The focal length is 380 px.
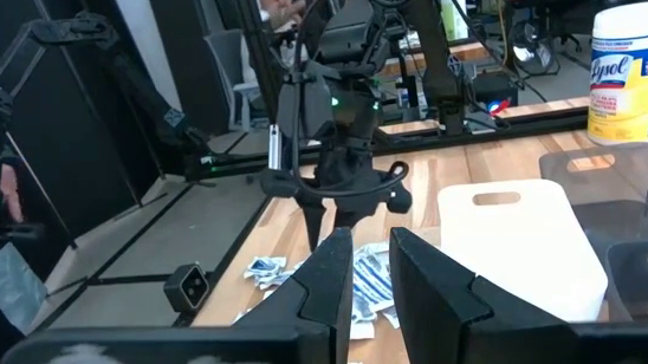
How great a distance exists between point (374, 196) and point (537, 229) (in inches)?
6.56

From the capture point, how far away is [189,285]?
0.490 meters

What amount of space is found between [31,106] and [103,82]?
22.35 inches

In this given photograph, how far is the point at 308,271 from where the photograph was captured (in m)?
0.078

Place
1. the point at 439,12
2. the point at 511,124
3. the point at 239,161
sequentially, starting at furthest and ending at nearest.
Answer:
the point at 239,161 > the point at 511,124 > the point at 439,12

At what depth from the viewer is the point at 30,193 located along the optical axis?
2.382 meters

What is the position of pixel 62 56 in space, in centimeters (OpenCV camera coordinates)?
(-170.4, -82.0, 257.1)

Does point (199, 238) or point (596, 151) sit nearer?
point (596, 151)

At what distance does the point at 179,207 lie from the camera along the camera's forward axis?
286.9 centimetres

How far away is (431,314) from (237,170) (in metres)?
0.880

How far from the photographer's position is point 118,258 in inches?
93.99

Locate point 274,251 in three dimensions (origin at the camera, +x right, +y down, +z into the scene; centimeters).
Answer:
(-7.3, 10.4, 58.2)

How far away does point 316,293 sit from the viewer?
0.069 meters

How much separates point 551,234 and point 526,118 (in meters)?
0.487

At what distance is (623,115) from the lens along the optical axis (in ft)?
1.909

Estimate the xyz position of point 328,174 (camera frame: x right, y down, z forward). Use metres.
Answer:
(0.005, -0.009, 0.429)

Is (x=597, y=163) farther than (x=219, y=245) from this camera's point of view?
No

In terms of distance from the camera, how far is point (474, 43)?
167.7 cm

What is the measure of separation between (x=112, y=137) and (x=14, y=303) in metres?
1.306

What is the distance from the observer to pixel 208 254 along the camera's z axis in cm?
216.8

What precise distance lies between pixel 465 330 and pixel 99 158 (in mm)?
3176

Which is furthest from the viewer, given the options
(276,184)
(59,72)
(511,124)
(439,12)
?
(59,72)

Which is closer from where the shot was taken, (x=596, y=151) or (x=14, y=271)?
(x=596, y=151)
